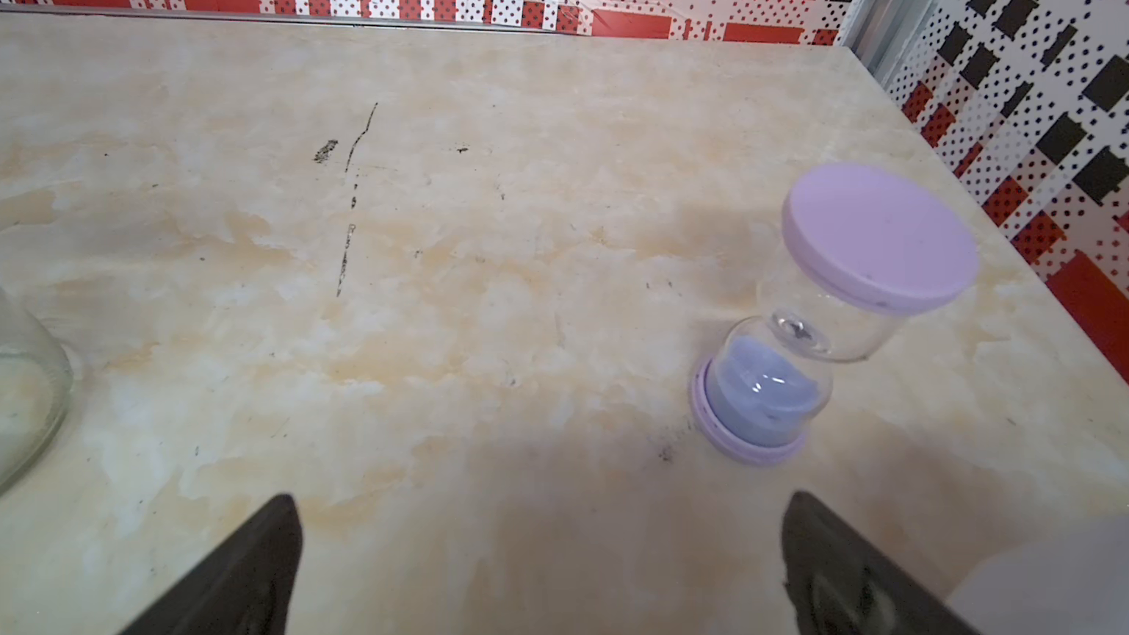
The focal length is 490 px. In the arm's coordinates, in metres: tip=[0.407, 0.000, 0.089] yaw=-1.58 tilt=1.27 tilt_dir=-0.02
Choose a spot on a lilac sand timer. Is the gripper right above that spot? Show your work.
Lilac sand timer: pixel (838, 309)
Spot straight below the gripper: (521, 625)
Offset right in the picture ≈ 0.081 m
Offset up in the picture ≈ 0.052 m
Picture right, in the arm's axes = (cos(yaw), sin(yaw)) = (cos(-1.58), sin(-1.58)) = (-0.009, -1.000)
Picture up, in the arm's axes = (-sin(yaw), cos(yaw)) = (1.000, -0.009)
Move = offset right · picture right + offset up · picture up = 0.081 · (-0.009, -1.000) + 0.052 · (1.000, -0.009) = (0.051, -0.081) m
New position = tip + move = (0.407, 0.000) + (0.051, -0.081) = (0.458, -0.081) m
Length of the move = √(0.051² + (-0.081)²) = 0.096 m
Lined up (within 0.02 m)? 0.096 ≥ 0.02, so no
